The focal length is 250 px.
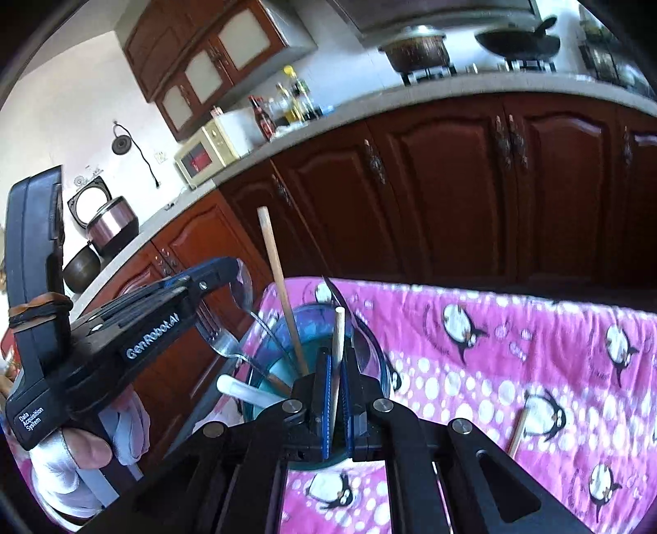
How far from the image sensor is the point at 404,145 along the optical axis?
625 mm

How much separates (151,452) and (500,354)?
4.511 ft

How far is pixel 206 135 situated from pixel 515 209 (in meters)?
1.434

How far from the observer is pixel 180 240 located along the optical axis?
94.8 centimetres

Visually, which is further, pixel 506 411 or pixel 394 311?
pixel 394 311

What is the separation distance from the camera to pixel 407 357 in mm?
270

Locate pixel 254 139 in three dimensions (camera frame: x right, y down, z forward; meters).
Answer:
(-0.434, -0.866, 1.206)

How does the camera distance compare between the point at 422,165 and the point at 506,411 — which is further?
the point at 422,165

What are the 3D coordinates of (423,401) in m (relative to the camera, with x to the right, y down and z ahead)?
(0.097, 0.116, 0.239)

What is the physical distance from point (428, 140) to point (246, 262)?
3.332ft

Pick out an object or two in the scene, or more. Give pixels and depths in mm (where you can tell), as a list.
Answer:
- fork (230, 349): 181 mm
- metal spoon (242, 284): 188 mm
- wooden stick (281, 288): 198 mm
- white spoon (246, 394): 183 mm
- blue-green glass jar (288, 341)
- pale chopstick (339, 341): 117 mm

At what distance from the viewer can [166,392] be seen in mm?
897

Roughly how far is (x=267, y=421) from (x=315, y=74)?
1473 mm

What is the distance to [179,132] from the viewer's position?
3.976ft

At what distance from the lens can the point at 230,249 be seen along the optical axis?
3.835 feet

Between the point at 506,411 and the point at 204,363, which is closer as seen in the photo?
the point at 506,411

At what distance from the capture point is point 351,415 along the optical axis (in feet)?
0.245

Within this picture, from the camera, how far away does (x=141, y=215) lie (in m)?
1.165
